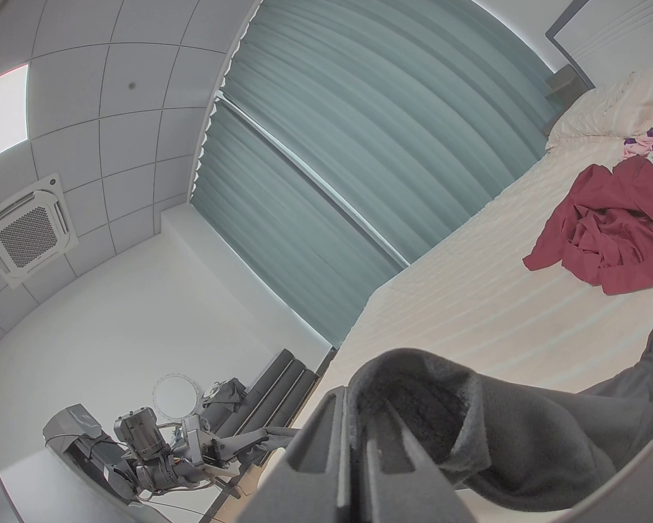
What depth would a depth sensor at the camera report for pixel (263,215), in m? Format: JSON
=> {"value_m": 2.34}
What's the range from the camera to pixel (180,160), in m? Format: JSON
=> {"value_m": 2.26}
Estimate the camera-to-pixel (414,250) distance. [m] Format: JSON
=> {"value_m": 1.72}
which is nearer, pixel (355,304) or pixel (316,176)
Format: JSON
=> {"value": "pixel (316,176)"}
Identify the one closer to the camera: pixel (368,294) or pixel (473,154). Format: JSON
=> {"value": "pixel (473,154)"}
